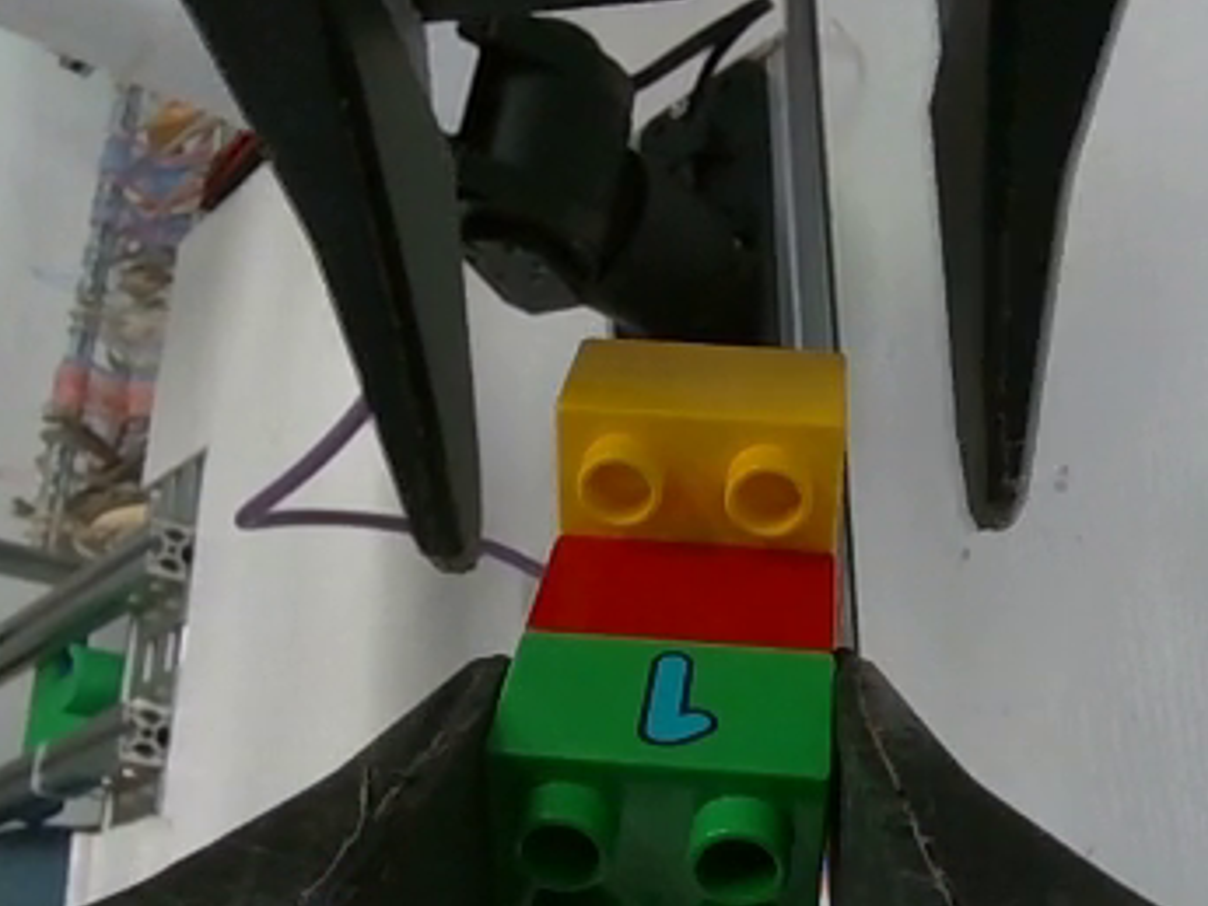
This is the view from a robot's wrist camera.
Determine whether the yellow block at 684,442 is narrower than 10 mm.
no
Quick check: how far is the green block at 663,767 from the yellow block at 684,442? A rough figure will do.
39 mm
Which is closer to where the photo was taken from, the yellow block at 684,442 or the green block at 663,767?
the green block
